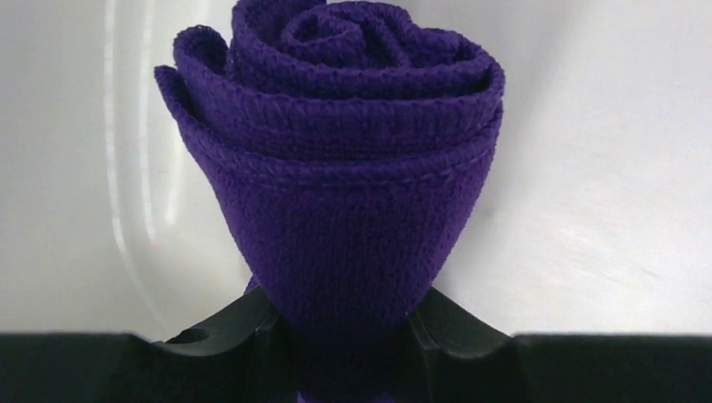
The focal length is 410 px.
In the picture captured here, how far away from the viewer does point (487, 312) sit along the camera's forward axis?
6.76 inches

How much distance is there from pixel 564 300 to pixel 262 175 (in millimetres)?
141

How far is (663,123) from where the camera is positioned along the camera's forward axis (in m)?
0.126

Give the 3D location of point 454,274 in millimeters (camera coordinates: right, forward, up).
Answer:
(41, 171, -30)

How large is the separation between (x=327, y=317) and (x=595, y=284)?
0.384 feet

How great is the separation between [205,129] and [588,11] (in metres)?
0.118

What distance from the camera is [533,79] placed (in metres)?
0.134

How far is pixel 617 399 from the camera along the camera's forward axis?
0.031 metres

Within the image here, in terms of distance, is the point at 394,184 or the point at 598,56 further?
the point at 598,56

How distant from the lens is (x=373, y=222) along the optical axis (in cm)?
6.8

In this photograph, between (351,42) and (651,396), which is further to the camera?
(351,42)

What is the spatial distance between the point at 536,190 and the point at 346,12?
0.332ft

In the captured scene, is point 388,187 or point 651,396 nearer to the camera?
point 651,396

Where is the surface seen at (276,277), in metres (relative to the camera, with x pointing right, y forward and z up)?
(-0.015, 0.077, -0.014)

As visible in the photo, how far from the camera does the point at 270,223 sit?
6.9 cm

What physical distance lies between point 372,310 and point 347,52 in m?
0.049

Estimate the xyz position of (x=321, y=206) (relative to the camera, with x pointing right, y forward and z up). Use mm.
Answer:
(-5, 65, -1)

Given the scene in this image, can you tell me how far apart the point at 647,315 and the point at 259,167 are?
0.157 metres

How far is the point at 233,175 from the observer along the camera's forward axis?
6.5 centimetres

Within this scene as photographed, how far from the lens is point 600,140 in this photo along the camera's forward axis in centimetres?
13.4

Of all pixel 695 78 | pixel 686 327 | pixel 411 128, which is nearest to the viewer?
pixel 411 128

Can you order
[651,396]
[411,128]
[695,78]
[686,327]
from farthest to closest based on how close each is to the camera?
1. [686,327]
2. [695,78]
3. [411,128]
4. [651,396]

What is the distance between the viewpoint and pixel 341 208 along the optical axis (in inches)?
2.56
